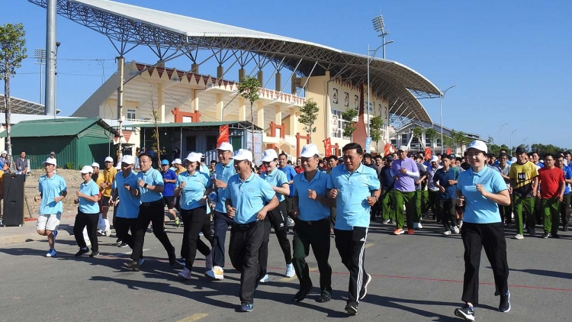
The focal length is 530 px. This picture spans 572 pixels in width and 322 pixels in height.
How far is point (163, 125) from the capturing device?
120 feet

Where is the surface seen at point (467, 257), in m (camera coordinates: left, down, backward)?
(-1.91, 1.02, -5.64)

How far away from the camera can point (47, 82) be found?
44.5 metres

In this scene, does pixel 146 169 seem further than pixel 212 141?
No

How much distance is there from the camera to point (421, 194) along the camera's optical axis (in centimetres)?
1427

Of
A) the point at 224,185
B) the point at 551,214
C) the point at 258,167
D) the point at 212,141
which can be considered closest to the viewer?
the point at 224,185

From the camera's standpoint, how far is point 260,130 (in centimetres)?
3691

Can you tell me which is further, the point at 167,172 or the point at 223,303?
the point at 167,172

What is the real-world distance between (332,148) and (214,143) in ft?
96.0

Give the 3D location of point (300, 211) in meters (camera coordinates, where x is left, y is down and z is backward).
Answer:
(-0.17, 0.60, -6.38)

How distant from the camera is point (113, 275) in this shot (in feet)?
26.0

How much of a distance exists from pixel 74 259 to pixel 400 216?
6.98 meters

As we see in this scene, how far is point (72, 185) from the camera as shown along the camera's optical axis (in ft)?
81.2

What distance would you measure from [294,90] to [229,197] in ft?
194

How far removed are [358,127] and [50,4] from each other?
36293 millimetres

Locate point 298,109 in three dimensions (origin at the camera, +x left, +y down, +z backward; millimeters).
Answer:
(-1474, -6031, -62625)

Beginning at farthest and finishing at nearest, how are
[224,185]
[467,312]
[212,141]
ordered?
1. [212,141]
2. [224,185]
3. [467,312]

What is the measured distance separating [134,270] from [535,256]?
6698 mm

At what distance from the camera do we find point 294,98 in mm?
61312

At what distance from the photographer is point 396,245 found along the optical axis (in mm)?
10641

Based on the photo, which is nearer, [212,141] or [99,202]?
[99,202]

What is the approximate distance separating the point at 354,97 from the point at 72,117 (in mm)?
43144

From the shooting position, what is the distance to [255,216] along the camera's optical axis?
6223 mm
